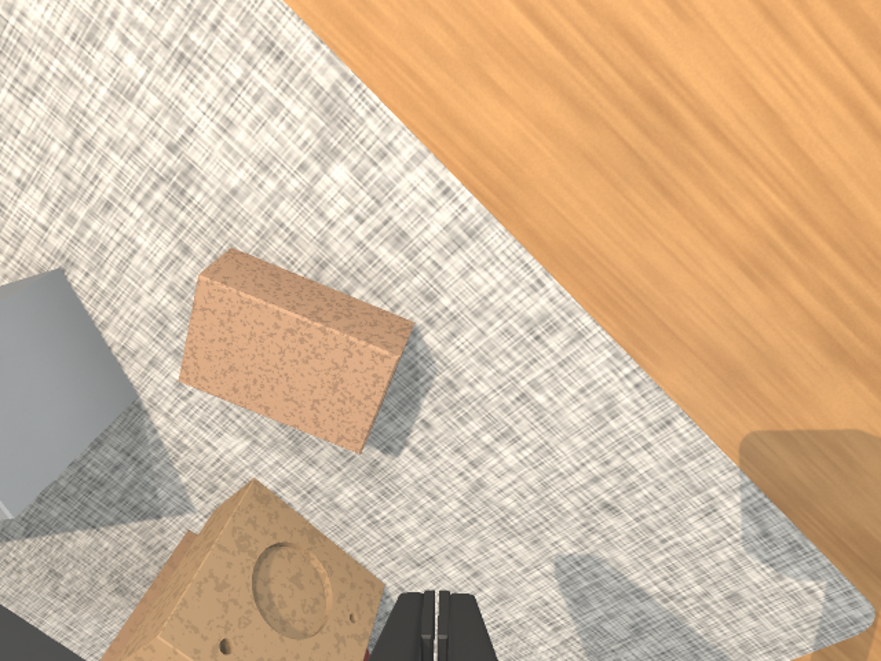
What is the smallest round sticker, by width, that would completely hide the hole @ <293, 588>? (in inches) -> Around 1.5 inches
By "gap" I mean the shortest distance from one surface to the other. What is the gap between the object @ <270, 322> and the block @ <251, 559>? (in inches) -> Around 2.3 inches
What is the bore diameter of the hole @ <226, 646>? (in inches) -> Around 0.2 inches
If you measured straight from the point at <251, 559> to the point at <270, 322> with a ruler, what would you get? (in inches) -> Around 4.1 inches
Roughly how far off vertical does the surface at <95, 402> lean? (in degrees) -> Around 0°
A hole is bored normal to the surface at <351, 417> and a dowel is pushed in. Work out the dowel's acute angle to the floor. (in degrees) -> Around 90°
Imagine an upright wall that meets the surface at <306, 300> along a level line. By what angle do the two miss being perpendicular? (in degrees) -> Around 90°
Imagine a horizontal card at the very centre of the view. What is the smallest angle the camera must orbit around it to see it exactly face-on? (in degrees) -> Around 30°
